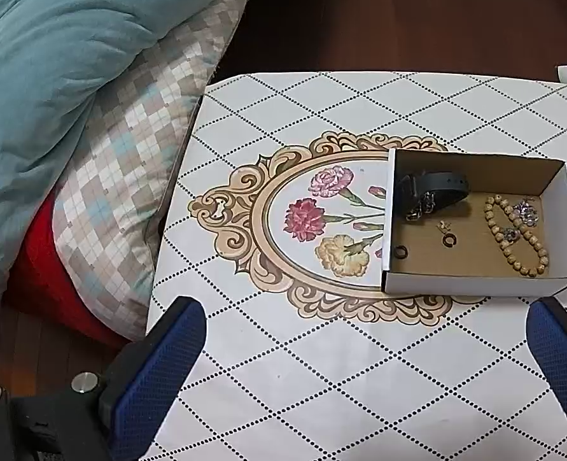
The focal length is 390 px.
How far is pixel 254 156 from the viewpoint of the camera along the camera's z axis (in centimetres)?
45.4

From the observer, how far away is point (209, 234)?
426 millimetres

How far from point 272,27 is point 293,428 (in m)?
1.22

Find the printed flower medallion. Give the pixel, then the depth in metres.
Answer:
(322, 220), 0.406 metres

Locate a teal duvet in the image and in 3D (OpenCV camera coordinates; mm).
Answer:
(74,20), at (-277, -242, 386)

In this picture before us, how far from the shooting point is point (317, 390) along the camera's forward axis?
0.34 meters

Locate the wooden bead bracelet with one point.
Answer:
(517, 235)

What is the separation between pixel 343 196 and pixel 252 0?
1203mm

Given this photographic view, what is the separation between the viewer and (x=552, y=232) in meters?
0.32

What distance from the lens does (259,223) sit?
1.375ft

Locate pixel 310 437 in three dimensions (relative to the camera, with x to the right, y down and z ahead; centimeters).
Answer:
(1.7, 19.2, 32.7)

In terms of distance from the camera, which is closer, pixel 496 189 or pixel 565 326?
pixel 565 326

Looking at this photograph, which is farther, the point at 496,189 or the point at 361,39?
the point at 361,39

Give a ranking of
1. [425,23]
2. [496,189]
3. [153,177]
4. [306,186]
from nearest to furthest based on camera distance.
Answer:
[496,189] < [306,186] < [153,177] < [425,23]

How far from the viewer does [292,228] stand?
409 millimetres

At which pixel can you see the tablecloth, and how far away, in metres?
(360, 389), 0.335 metres

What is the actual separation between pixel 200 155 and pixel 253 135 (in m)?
0.07

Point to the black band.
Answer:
[434,187]

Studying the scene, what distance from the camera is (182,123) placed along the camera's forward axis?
1.663 feet

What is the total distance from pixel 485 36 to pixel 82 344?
1.50m

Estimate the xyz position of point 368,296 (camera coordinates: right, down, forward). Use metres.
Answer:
(0.080, 0.064, 0.366)

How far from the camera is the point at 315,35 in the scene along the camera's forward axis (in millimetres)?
1143

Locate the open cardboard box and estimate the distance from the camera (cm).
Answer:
(480,284), 29.6 cm
